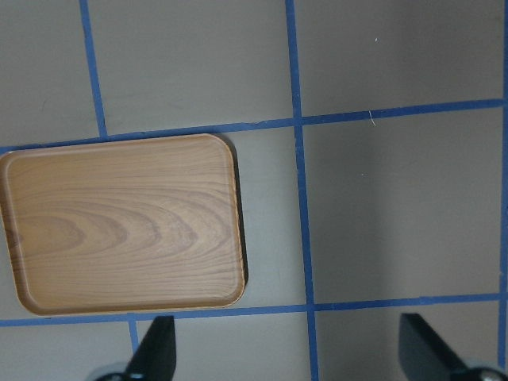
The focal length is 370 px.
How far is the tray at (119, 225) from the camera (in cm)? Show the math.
Actual span ≈ 31.5 cm
Opposite edges: (7, 238), (239, 218)
Apparent span = √((239 − 7)² + (238 − 218)²) = 233 px
Depth = focal length × actual span / apparent span = 370 × 31.5 / 233 = 50.0 cm
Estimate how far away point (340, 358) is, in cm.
49.1
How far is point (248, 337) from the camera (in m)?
0.495
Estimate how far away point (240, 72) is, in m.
0.439
